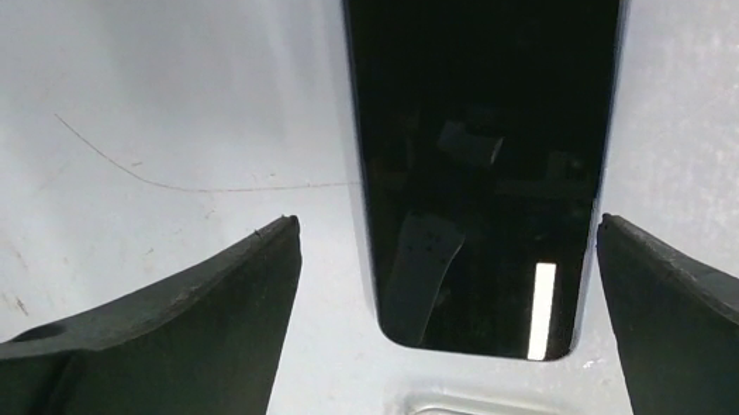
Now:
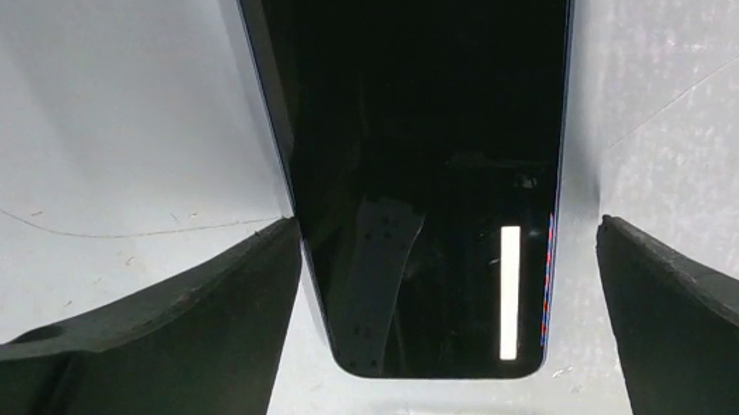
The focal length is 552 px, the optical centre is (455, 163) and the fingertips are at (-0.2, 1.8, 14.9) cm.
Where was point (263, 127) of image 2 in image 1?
[344, 99]
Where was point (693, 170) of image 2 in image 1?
[732, 167]
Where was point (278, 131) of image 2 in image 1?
[358, 100]
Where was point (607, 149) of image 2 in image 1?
[651, 141]
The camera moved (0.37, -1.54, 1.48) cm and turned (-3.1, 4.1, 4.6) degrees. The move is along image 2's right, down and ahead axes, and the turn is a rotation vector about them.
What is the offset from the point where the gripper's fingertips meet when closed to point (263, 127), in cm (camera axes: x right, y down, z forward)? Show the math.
In image 1: (344, 99)
Lens distortion: small
Without the rotation = (344, 99) rotated by (3.1, -4.1, -4.6) degrees = (295, 78)
Disparity in y = 78 - 127 = -49 px
Pixels from centre = 78 - 163 = -85 px
Depth = (focal length · move down - pixels from centre · move ahead) / disparity = (552 · (-1.54) - (-85) · 1.48) / (-49) = (-850.08 - (-125.8)) / (-49) = -724.28 / (-49) = 14.8 cm
Right of the camera = (x - centre x) · depth / focal length = (263 - 455) · 14.8 / 552 = -5.1 cm
Down from the camera = (y - centre y) · depth / focal length = (127 - 163) · 14.8 / 552 = -1.0 cm
Offset = (right, down, depth) - fingertips = (-5.1, -1.0, 14.8) - (-0.2, 1.8, 14.9) = (-4.9, -2.8, -0.1) cm
Is that point where the fingertips would close? no
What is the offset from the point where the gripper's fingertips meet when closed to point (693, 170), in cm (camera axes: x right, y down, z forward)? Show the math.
In image 1: (732, 167)
Lens distortion: small
Without the rotation = (732, 167) rotated by (3.1, -4.1, -4.6) degrees = (683, 117)
Disparity in y = 117 - 170 = -53 px
Pixels from centre = 117 - 163 = -46 px
Depth = (focal length · move down - pixels from centre · move ahead) / disparity = (552 · (-1.54) - (-46) · 1.48) / (-53) = (-850.08 - (-68.08)) / (-53) = -782 / (-53) = 14.8 cm
Right of the camera = (x - centre x) · depth / focal length = (693 - 455) · 14.8 / 552 = 6.4 cm
Down from the camera = (y - centre y) · depth / focal length = (170 - 163) · 14.8 / 552 = 0.2 cm
Offset = (right, down, depth) - fingertips = (6.4, 0.2, 14.8) - (-0.2, 1.8, 14.9) = (6.6, -1.6, -0.1) cm
Is that point where the fingertips would close? no
